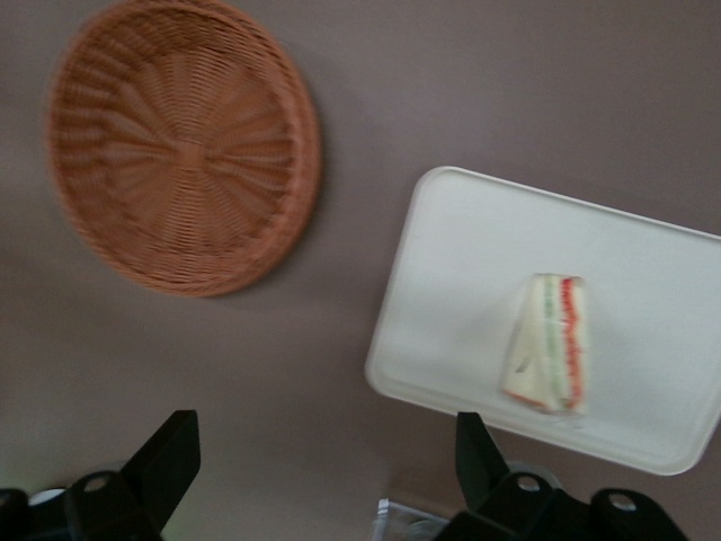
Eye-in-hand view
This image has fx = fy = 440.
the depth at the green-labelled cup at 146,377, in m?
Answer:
I don't see any green-labelled cup in this image.
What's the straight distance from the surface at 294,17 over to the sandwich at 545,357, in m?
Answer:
roughly 0.449 m
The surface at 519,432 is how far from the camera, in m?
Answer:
roughly 0.502 m
